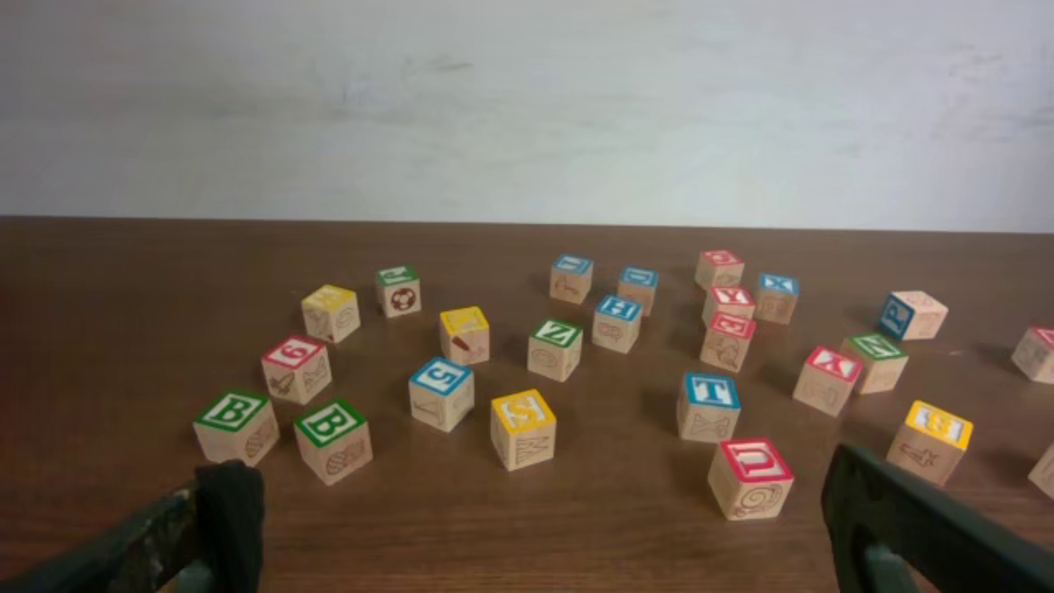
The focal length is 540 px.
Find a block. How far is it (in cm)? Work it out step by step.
Location: (751, 478)
Endpoints: (708, 479), (792, 479)
Size in the image = 792 − 708 = 84 px
Actual size ≈ 4.4 cm
Distance from the camera = focal length × actual size / size in the image = 540 × 4.4 / 84 = 28.3 cm
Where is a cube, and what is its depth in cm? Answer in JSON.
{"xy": [931, 442], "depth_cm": 30.7}
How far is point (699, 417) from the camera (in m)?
0.33
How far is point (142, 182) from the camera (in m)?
0.59
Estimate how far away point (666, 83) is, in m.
0.55
